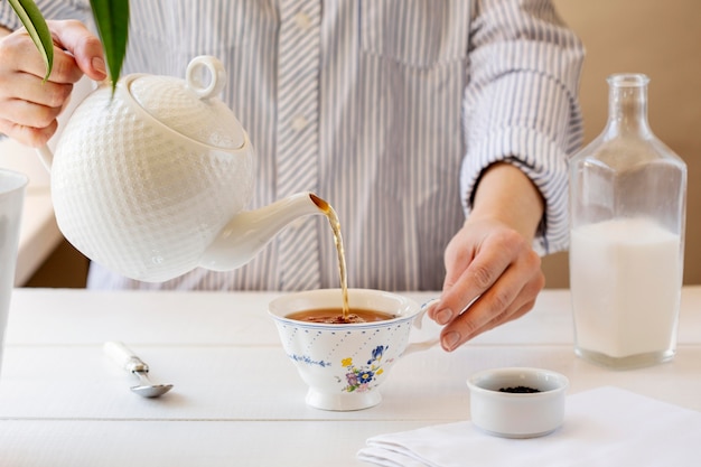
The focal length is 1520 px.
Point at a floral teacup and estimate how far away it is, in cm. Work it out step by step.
Location: (347, 345)
Endpoints: (284, 349), (437, 341)
Span in the image = sqrt((437 - 284)^2 + (349 - 341)^2) = 153 px
Actual span: about 10.5 cm
Distance from the camera = focal length * actual span / span in the image = 1520 * 10.5 / 153 = 104.3 cm
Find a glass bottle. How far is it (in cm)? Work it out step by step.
Location: (626, 235)
Endpoints: (622, 367), (628, 74)
Span in the image = sqrt((628 - 622)^2 + (367 - 74)^2) = 293 px
Actual span: about 22.4 cm
Distance from the camera = focal length * actual span / span in the image = 1520 * 22.4 / 293 = 116.2 cm
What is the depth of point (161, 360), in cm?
117.6
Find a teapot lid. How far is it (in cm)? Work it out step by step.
Location: (192, 103)
Endpoints: (133, 75), (243, 132)
Span in the image = sqrt((243 - 133)^2 + (132 - 75)^2) = 124 px
Actual span: about 8.0 cm
Distance from the camera = focal length * actual span / span in the image = 1520 * 8.0 / 124 = 98.1 cm
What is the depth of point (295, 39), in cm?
150.5
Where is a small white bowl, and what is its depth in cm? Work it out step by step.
Location: (517, 404)
Endpoints: (470, 401), (563, 402)
Span in the image = sqrt((563 - 470)^2 + (402 - 401)^2) = 93 px
Actual span: about 6.1 cm
Distance from the camera = focal length * actual span / span in the image = 1520 * 6.1 / 93 = 99.7 cm
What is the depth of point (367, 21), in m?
1.521
